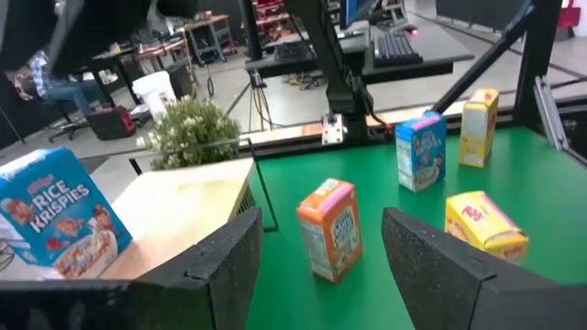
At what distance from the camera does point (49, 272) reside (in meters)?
0.266

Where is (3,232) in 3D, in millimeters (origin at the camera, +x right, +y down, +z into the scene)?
(-243, 54, 245)

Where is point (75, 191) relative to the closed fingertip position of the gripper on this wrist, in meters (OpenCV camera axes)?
(-0.221, 0.003, 0.172)

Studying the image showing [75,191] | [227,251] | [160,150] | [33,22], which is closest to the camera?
[227,251]

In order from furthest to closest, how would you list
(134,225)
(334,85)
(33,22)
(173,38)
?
(173,38), (334,85), (134,225), (33,22)

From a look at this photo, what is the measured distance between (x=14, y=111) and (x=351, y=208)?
5254mm

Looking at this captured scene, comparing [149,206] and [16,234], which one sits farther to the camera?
[149,206]

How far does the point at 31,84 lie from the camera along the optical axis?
12.654ft

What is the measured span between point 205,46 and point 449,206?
18.566 feet

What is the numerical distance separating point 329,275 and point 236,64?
216.47 inches

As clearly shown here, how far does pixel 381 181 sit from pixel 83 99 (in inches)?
172.92

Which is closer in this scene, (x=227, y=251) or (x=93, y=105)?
(x=227, y=251)

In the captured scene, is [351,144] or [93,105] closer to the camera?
[351,144]

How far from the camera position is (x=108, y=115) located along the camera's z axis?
11.776ft

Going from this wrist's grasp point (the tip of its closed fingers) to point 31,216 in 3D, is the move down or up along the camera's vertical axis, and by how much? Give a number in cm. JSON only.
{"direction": "down", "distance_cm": 2.2}

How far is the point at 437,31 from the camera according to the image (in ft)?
4.270

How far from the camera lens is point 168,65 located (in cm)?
457.9

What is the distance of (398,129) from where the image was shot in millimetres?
490

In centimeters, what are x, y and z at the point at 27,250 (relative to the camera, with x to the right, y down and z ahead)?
(-23.0, 7.1, 25.2)

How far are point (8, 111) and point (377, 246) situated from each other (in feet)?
17.222

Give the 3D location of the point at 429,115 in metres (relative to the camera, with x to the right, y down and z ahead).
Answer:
(0.220, -0.085, 0.487)

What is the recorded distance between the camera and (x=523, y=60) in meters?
0.586

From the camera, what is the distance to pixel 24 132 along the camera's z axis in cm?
401.6

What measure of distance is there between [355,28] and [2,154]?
184.36 inches

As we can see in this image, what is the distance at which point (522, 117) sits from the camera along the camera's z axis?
629 millimetres

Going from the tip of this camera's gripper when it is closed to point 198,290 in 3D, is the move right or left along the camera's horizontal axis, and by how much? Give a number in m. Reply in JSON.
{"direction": "left", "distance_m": 0.028}

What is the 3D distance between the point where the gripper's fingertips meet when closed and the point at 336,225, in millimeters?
265
